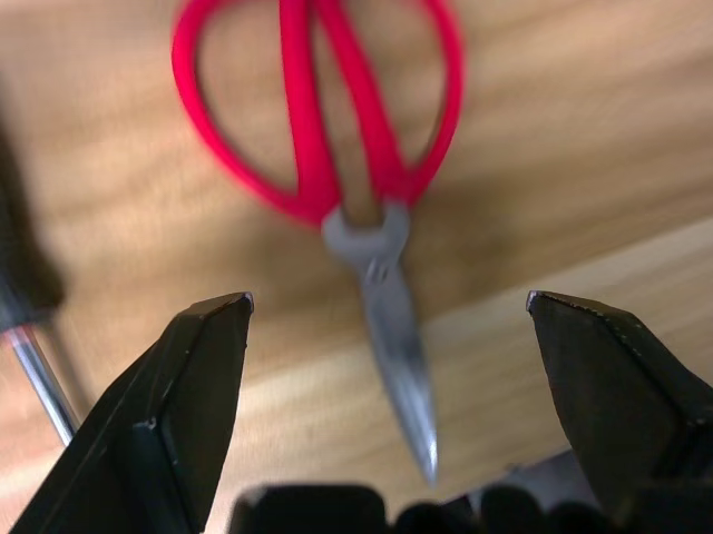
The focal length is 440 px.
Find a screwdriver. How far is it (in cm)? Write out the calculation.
Pixel: (30, 297)
Opposite edges: (8, 143), (42, 405)
Size in pixels = sqrt((42 - 8)^2 + (405 - 143)^2) = 264 px
True size: about 7.8 cm
Depth = focal length * true size / size in pixels = 440 * 7.8 / 264 = 13.0 cm
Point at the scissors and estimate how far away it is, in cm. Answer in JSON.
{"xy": [370, 250], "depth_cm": 13.3}
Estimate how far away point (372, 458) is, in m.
0.13
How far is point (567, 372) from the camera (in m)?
0.09
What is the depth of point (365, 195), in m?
0.14
